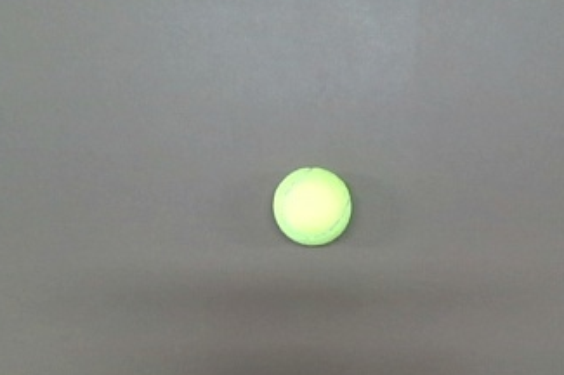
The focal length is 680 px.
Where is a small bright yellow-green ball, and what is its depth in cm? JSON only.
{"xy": [311, 205], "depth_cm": 55.3}
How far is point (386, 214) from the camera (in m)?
0.603
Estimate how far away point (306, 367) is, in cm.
62.1
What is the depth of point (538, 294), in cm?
61.1
